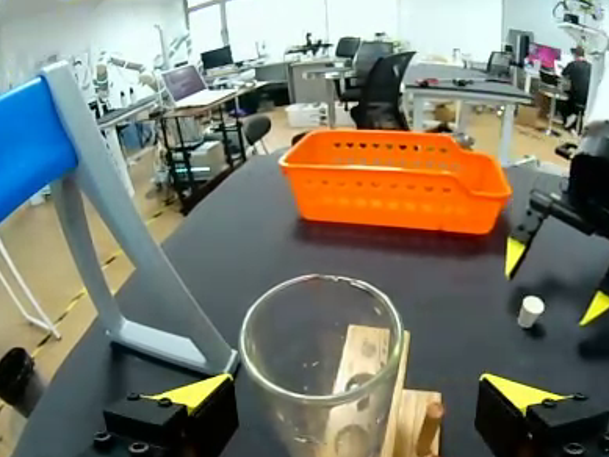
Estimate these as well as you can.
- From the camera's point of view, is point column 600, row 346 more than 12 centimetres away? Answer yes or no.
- yes
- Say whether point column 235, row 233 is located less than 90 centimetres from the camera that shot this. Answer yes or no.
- yes
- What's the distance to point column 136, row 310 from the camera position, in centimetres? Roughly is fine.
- around 35 centimetres
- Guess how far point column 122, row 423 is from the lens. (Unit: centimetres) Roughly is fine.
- around 6 centimetres
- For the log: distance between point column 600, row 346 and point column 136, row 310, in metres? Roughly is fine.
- around 0.51 metres
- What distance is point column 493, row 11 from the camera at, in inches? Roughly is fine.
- around 140 inches
